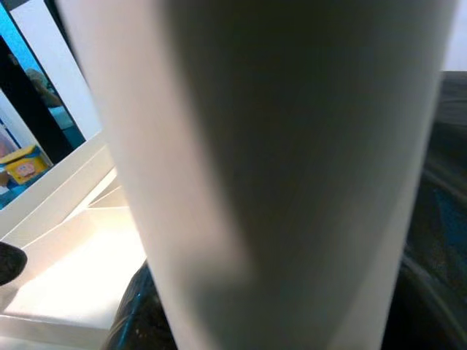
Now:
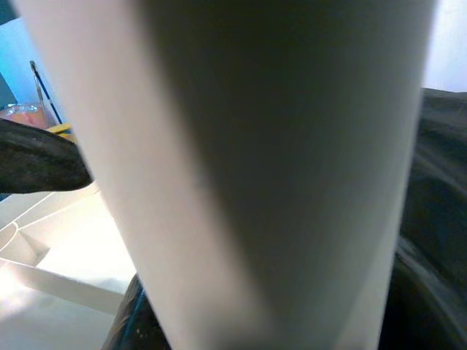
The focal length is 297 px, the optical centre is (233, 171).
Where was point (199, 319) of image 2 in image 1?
out of view
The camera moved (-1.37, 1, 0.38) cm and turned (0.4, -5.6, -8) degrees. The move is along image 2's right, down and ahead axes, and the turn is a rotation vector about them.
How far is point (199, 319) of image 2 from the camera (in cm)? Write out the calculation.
Same point in image 1: out of view, so can't triangulate
Depth by eye ≈ 6.0 cm
